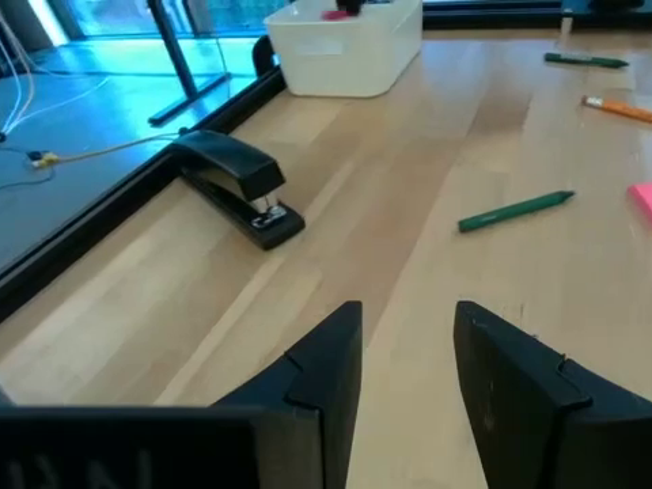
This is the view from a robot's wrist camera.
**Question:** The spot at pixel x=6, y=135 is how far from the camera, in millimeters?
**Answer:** Roughly 3089 mm

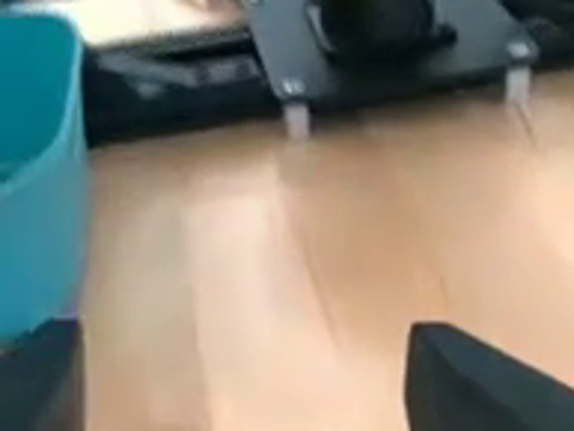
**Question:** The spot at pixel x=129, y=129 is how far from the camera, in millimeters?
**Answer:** Roughly 468 mm

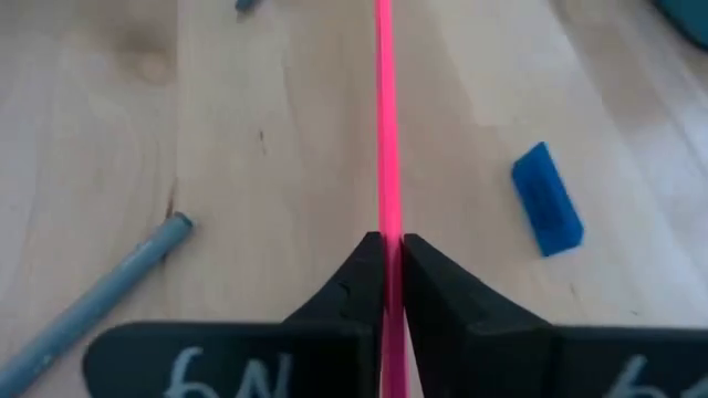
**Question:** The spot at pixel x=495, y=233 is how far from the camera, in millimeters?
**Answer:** Roughly 162 mm

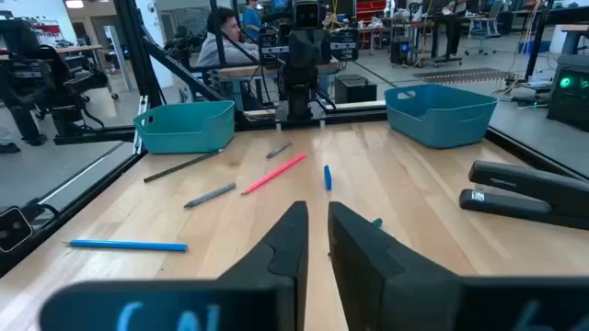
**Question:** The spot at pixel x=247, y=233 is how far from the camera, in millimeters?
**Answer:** Roughly 378 mm

